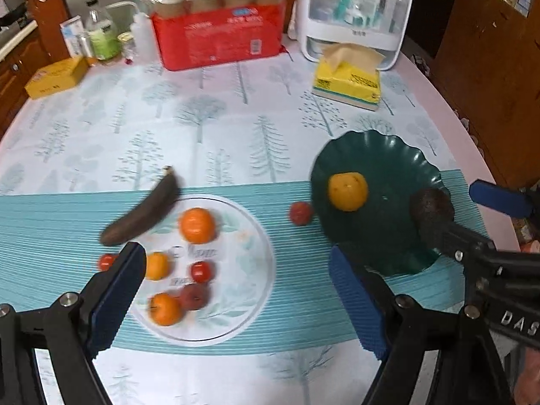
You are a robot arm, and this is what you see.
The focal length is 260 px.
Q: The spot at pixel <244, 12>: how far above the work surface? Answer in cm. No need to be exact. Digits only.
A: 13
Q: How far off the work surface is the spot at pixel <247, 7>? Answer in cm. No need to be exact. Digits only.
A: 14
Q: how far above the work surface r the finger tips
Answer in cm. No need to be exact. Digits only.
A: 19
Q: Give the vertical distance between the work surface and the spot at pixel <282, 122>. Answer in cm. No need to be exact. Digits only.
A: 0
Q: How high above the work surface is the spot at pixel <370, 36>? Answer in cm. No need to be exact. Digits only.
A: 10
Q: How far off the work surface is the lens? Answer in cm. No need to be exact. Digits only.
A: 32
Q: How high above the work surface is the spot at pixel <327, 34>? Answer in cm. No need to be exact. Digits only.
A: 9
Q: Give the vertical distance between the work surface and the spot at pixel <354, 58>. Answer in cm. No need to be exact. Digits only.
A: 8
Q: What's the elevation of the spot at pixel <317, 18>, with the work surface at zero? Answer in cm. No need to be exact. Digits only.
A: 12
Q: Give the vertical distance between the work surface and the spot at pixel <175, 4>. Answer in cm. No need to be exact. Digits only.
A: 17
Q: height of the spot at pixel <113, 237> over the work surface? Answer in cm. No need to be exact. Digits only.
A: 2
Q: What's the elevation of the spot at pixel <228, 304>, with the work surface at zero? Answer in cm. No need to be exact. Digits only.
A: 0
